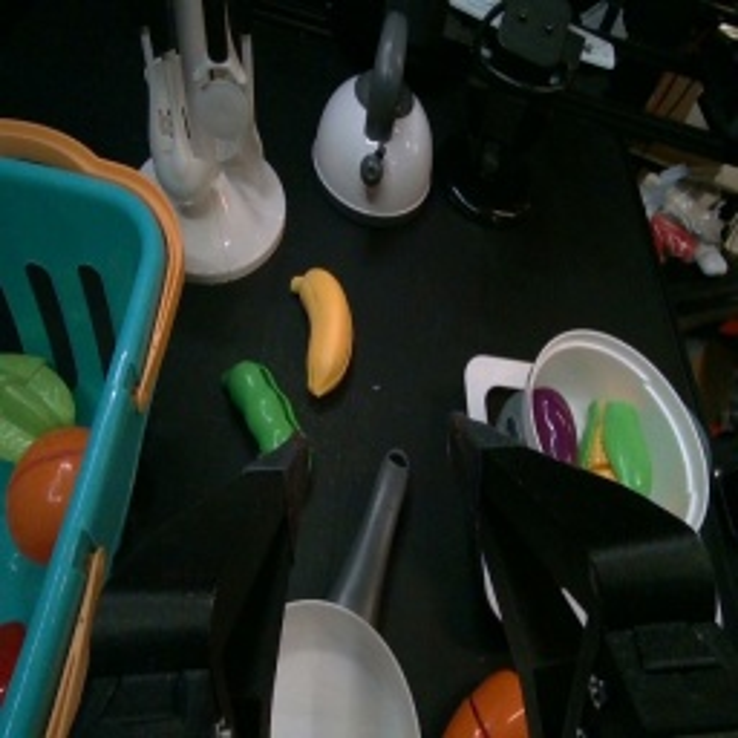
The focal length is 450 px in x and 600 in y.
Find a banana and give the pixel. (324, 327)
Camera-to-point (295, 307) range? approximately 34.9 centimetres
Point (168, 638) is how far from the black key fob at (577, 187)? No black key fob in view, so I can't say.
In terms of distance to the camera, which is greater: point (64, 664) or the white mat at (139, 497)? I don't see a white mat.
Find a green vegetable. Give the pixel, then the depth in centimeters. (266, 405), 28.4 centimetres
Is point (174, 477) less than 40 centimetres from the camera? yes
